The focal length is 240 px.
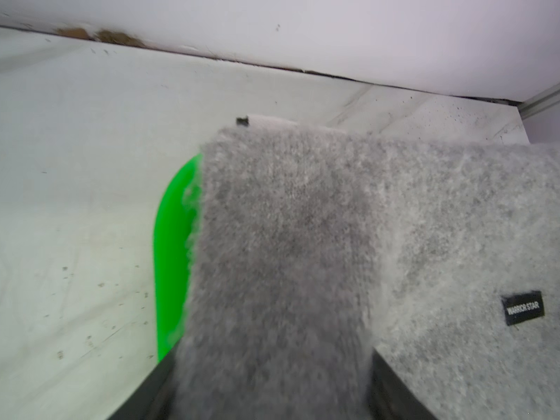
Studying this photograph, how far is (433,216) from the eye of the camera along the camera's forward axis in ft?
0.322

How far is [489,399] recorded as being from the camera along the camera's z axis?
12.8cm

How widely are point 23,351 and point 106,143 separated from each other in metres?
0.166

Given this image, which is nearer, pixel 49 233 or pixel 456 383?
pixel 456 383

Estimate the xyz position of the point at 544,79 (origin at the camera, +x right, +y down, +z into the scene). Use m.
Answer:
(0.502, -0.232, 0.446)

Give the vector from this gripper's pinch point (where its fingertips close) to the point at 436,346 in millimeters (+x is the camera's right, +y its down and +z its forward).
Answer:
(79, 15, 23)

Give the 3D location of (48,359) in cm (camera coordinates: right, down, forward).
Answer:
(-17.5, 10.6, 17.6)

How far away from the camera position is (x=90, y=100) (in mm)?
224

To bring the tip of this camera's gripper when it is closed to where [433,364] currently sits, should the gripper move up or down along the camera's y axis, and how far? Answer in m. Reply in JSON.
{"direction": "down", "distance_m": 0.023}

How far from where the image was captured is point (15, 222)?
186 mm

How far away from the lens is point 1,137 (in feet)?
0.637

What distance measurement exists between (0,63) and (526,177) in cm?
39.3

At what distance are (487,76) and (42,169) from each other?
62.5 centimetres

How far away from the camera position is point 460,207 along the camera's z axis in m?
0.103

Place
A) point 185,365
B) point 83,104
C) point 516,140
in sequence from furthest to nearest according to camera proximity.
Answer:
point 516,140 > point 83,104 > point 185,365

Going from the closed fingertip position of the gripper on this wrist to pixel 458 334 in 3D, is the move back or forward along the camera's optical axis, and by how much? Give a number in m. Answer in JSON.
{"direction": "forward", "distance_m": 0.027}

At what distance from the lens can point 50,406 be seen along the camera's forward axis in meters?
0.171

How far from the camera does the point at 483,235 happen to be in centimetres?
11.0

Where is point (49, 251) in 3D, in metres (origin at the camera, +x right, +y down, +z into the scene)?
(-0.188, 0.032, 0.189)

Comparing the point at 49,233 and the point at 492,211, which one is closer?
the point at 492,211

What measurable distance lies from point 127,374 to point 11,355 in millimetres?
79

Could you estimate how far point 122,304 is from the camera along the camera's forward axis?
199 millimetres

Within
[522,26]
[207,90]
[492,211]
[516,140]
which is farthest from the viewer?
[516,140]

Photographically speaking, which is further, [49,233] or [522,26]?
[522,26]

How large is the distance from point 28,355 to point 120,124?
190 mm

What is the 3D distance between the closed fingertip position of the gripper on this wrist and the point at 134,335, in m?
0.165

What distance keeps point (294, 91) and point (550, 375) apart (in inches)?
12.89
